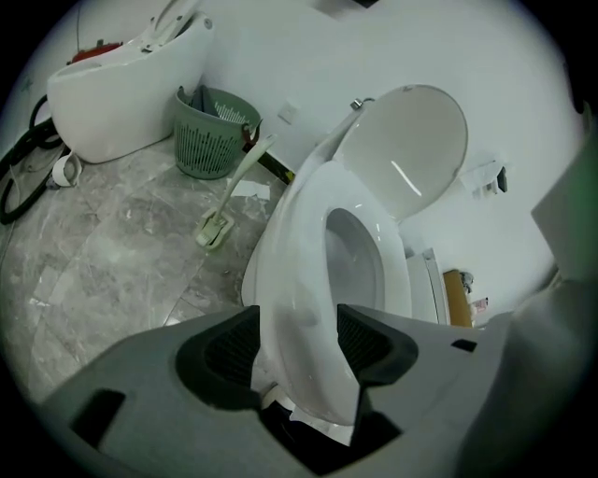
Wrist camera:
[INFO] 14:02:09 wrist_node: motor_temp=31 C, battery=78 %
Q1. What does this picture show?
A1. A gripper is in front of a white toilet with its lid up, in a room with a grey floor, a green basket and a white basin-like fixture.

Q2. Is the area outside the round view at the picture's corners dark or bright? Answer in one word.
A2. Dark

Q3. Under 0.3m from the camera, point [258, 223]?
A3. no

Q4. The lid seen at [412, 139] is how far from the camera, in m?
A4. 0.282

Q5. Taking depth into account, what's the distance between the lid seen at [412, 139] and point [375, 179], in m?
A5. 0.164

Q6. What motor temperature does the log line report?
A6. 31 C

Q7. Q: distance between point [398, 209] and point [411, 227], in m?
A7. 0.621

